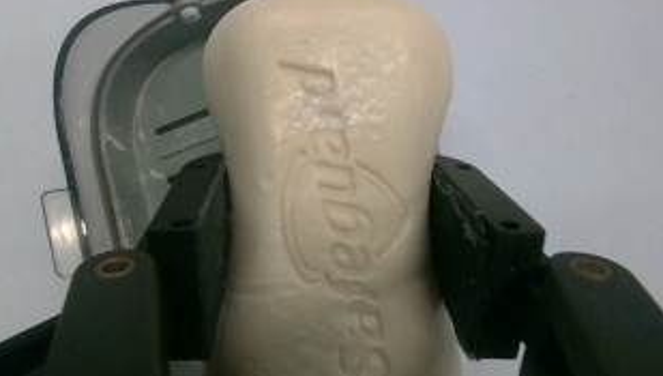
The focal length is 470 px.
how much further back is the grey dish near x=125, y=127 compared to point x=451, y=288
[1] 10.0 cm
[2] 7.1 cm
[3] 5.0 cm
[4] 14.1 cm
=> [3] 5.0 cm
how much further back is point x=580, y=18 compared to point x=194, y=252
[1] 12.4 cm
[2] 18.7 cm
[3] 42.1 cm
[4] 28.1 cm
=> [1] 12.4 cm
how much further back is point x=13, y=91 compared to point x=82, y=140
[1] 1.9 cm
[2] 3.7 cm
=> [2] 3.7 cm
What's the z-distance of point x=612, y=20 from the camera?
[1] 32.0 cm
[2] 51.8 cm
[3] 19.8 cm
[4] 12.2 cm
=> [3] 19.8 cm
